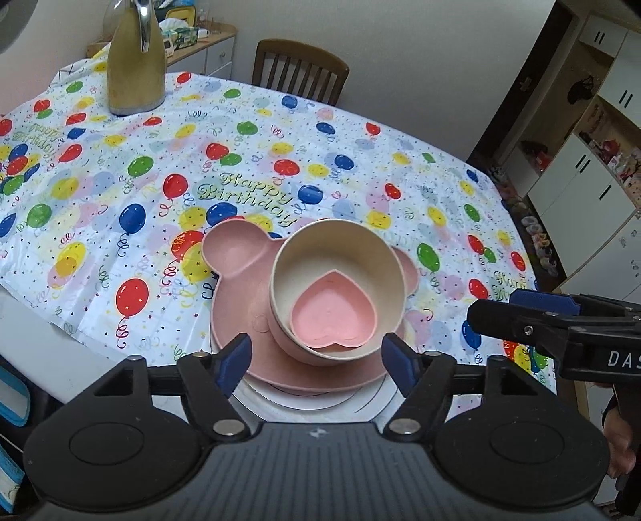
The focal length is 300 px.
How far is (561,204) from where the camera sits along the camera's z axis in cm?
180.0

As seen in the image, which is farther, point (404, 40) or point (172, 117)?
point (404, 40)

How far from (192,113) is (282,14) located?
2.889 feet

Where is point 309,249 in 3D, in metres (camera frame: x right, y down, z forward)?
(-0.006, -0.015, 0.252)

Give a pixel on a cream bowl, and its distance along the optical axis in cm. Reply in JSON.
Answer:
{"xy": [321, 257], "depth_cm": 26.1}

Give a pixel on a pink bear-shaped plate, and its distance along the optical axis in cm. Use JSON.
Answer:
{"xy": [236, 257], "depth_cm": 31.1}

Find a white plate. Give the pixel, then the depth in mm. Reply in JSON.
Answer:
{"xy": [305, 399], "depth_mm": 259}

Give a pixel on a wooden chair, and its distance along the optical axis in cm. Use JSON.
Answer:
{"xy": [301, 68], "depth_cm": 113.7}

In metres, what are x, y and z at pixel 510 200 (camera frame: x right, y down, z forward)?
(1.794, -0.618, 2.316)

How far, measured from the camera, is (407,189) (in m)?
0.555

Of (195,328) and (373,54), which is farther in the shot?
(373,54)

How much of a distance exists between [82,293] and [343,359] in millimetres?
288

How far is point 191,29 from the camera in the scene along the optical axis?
0.730 meters

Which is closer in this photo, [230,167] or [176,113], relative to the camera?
[230,167]

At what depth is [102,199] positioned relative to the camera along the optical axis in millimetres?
354

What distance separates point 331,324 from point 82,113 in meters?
0.672

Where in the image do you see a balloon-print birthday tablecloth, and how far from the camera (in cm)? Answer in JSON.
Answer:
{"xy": [140, 172], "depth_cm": 40.0}

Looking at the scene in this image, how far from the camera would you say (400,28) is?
36.81 inches

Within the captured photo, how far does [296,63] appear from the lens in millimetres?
1130

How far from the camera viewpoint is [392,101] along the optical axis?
122.1 cm

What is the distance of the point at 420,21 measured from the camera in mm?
888

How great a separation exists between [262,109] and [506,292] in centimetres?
62.8

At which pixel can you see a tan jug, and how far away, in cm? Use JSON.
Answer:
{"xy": [136, 60], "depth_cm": 40.5}
